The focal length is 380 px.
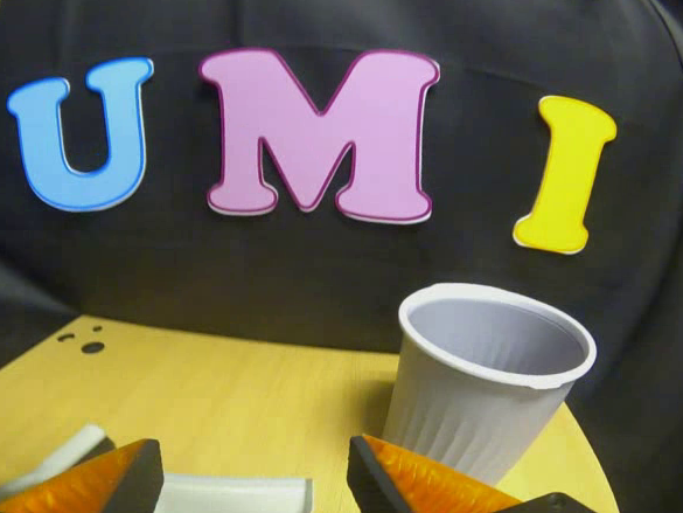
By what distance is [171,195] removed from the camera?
0.48 m

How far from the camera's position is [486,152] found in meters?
0.45

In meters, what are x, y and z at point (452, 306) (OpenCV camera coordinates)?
(0.129, 0.062, 0.414)

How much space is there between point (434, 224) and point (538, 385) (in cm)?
30.4

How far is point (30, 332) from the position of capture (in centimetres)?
53.7

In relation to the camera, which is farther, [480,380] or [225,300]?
[225,300]

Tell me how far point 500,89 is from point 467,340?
0.36 metres

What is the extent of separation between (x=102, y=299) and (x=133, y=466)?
1.897ft

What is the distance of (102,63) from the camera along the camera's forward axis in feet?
1.24

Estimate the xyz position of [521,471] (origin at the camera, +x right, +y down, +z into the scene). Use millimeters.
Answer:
(249, 287, 357)

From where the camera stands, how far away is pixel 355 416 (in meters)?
0.44

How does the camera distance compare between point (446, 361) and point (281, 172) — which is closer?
point (446, 361)

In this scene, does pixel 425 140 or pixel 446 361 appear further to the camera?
pixel 425 140

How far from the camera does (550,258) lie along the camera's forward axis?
1.684 ft

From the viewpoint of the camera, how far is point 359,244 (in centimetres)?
51.9

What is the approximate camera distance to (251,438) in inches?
14.86

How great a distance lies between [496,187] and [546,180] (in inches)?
3.42

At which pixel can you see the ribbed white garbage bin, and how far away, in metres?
(485, 375), 0.249 metres
